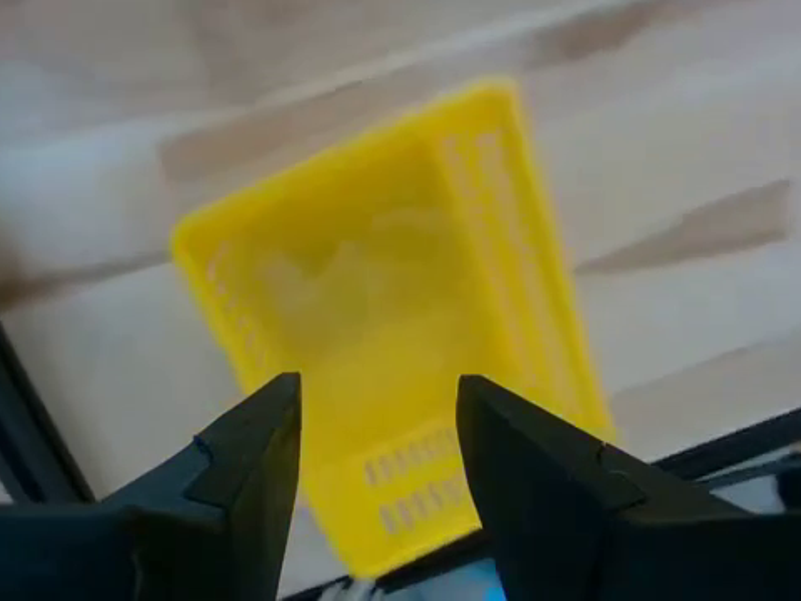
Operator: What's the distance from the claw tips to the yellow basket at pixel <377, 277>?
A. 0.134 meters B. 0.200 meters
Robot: A.
